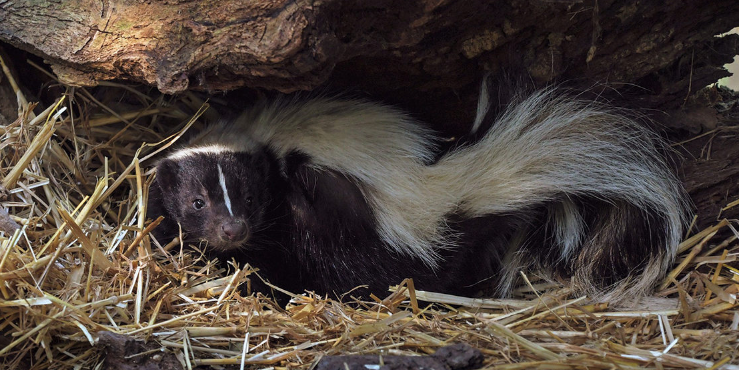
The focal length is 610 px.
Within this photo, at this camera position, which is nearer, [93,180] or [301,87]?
[301,87]

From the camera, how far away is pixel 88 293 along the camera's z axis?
2396 mm

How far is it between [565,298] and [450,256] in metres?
0.57

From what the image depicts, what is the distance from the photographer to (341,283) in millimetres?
3048

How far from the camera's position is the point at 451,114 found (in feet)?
11.0

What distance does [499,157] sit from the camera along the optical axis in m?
2.83

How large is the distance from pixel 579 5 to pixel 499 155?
0.73m

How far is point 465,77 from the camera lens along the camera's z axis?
3.02 m

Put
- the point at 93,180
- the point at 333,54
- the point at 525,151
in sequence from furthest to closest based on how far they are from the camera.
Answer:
the point at 93,180
the point at 525,151
the point at 333,54

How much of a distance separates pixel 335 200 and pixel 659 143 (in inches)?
62.1

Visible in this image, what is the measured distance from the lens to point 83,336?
2.28m

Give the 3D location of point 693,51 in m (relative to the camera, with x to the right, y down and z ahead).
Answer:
(1.56, -0.64, 2.93)

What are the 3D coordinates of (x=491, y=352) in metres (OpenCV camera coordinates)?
(0.45, 0.61, 2.23)

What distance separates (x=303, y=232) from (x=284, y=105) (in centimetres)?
68

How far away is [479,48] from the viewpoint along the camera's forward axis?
2.75m

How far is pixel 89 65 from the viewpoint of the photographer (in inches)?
106

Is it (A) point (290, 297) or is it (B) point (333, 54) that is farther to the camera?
(A) point (290, 297)

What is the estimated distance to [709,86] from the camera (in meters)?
3.10

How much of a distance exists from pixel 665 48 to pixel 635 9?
30 centimetres

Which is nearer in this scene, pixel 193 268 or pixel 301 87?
pixel 301 87

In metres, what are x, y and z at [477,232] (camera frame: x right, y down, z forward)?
(0.52, 0.23, 2.94)

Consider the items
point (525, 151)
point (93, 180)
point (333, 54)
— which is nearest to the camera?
point (333, 54)

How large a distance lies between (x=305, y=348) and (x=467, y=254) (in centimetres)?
105
